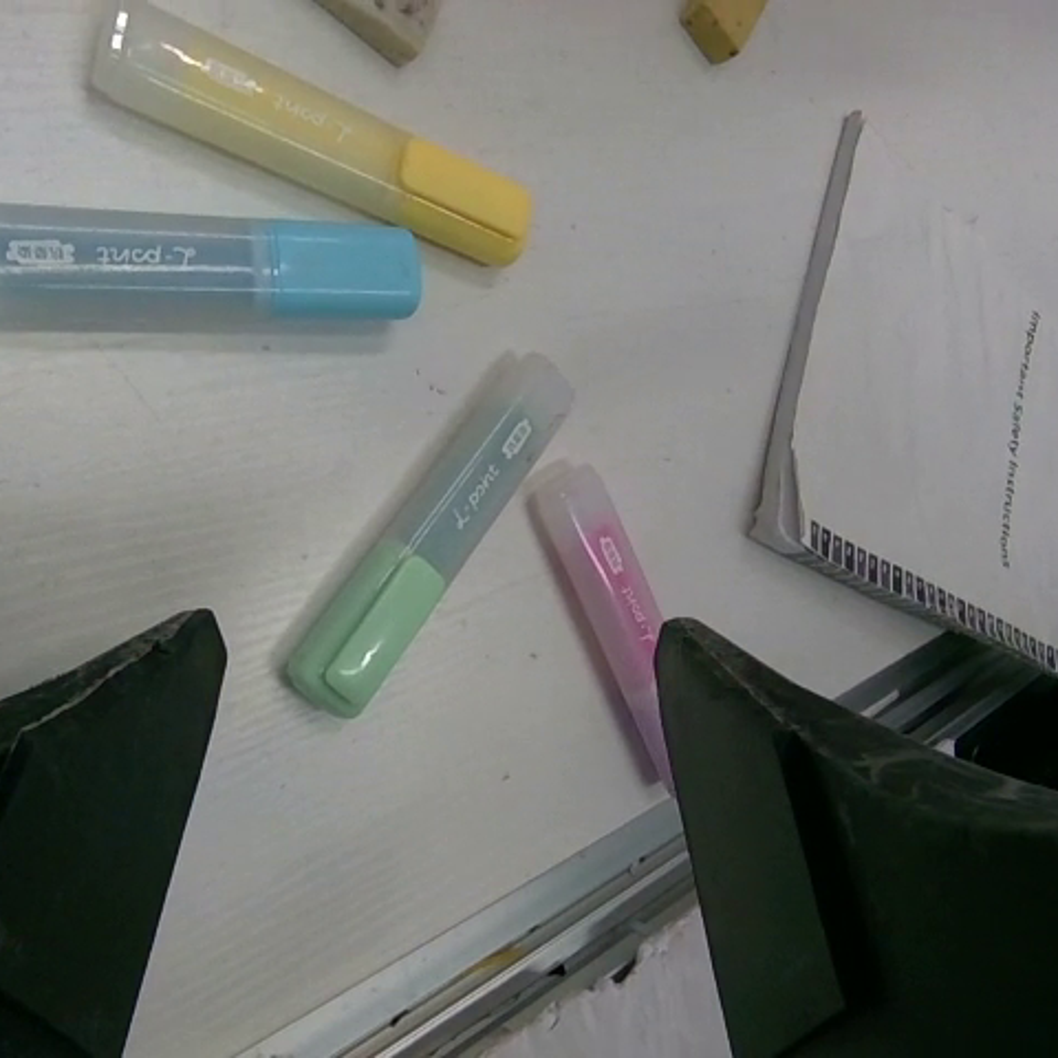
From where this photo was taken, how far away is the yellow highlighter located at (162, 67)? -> Around 19.6 centimetres
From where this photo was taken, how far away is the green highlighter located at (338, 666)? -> Around 21.6 centimetres
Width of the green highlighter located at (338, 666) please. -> Around 2.2 centimetres
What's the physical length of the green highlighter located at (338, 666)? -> Around 11.7 centimetres
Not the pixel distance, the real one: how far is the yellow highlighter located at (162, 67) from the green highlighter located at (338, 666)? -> Around 14.6 centimetres
